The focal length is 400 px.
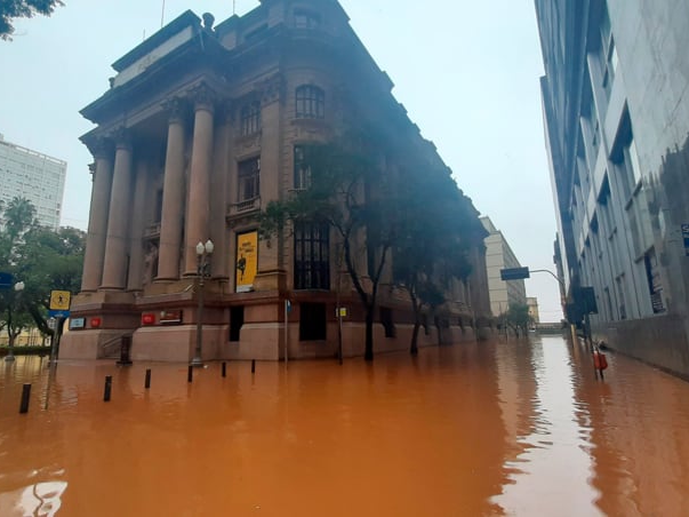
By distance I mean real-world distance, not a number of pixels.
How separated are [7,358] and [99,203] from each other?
12940 mm

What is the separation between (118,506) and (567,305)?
43.7m

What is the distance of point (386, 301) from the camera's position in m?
27.3

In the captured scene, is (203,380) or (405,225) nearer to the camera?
(203,380)

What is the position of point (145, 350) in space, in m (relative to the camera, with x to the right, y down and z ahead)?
(-11.66, 5.35, 22.27)

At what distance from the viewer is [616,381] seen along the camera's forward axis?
12067 millimetres

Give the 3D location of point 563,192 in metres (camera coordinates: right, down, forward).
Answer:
(28.11, -8.54, 53.38)

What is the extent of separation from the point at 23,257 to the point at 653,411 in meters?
42.3

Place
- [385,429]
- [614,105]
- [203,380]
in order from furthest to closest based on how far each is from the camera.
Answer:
[614,105], [203,380], [385,429]

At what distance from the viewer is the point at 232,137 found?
26837 millimetres

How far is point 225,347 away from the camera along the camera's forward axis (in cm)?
2235

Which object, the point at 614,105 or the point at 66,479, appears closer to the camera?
the point at 66,479

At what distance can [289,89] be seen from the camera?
25202 mm

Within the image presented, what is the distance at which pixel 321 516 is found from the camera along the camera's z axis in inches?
134

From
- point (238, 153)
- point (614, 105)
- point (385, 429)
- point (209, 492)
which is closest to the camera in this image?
point (209, 492)

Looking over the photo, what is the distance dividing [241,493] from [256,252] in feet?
66.9

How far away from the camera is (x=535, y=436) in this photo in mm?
5968

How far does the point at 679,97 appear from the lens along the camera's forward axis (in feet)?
28.6

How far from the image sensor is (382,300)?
26.8 meters

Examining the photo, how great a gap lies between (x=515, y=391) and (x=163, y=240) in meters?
21.3

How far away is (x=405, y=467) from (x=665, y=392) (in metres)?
8.51

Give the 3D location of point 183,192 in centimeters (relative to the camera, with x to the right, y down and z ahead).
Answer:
(-1087, -442, 2577)
